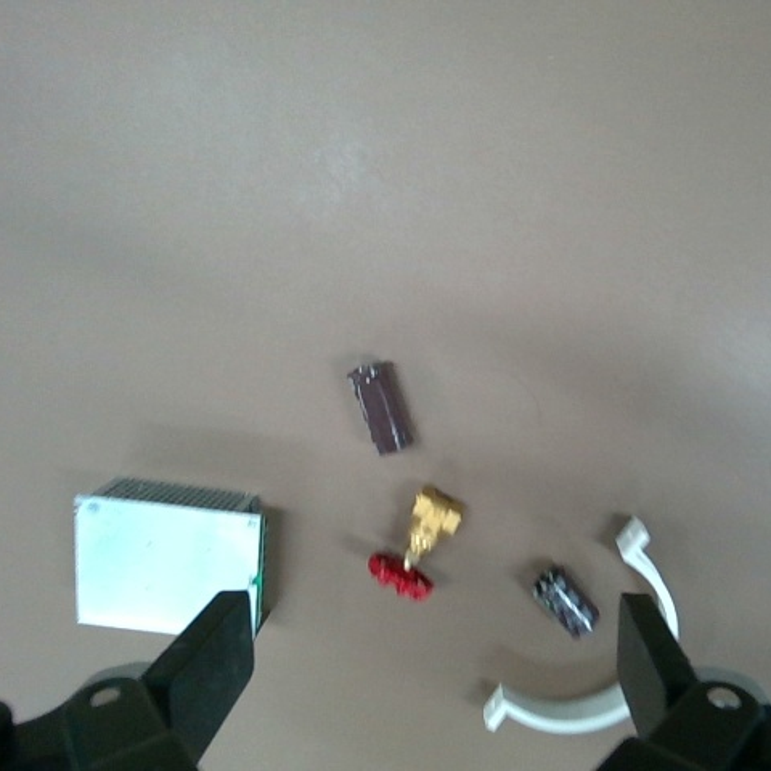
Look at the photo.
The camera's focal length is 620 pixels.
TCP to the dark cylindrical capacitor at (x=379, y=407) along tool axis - 10.6 in
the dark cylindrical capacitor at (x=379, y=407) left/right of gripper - left
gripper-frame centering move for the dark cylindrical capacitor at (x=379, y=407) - 2.2 in to the left, then 1.1 in up
